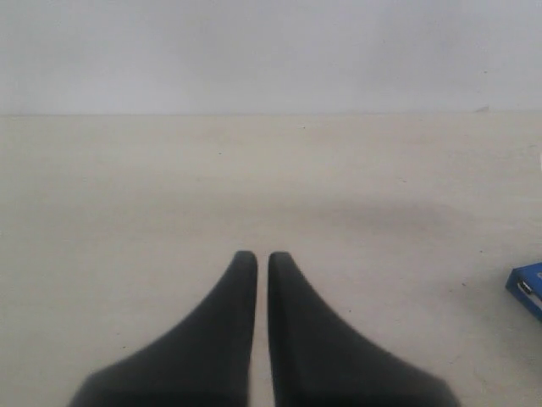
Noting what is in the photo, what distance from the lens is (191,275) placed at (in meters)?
0.373

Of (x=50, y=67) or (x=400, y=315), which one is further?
(x=50, y=67)

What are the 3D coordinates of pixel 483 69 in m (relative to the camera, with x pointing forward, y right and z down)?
(0.622, 0.317, -0.171)

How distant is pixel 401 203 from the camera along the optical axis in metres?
0.462

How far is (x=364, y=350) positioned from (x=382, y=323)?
282 millimetres

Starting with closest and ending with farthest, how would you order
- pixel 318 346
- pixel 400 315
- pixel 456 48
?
1. pixel 318 346
2. pixel 400 315
3. pixel 456 48

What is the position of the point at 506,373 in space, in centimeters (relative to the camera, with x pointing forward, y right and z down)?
(29.5, 16.6, 13.2)

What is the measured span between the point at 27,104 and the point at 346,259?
529mm

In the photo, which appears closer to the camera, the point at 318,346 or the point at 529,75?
the point at 318,346

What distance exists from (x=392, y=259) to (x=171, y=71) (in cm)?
40.8

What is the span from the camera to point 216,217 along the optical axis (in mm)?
442

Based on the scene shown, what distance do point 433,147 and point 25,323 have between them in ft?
1.652

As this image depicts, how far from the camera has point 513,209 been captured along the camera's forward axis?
45.4cm

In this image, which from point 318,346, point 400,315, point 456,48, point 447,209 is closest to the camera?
point 318,346

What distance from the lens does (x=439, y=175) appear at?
20.08 inches

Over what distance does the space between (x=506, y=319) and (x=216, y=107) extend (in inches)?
18.36

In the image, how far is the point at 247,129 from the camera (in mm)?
618

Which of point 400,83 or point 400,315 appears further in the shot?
point 400,83

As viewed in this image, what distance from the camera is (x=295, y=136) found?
599 mm

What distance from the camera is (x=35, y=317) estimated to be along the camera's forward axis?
1.105ft

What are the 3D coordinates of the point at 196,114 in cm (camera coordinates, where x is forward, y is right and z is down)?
(64.9, -11.4, -10.8)

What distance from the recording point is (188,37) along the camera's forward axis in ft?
1.895

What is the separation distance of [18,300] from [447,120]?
59.2 cm
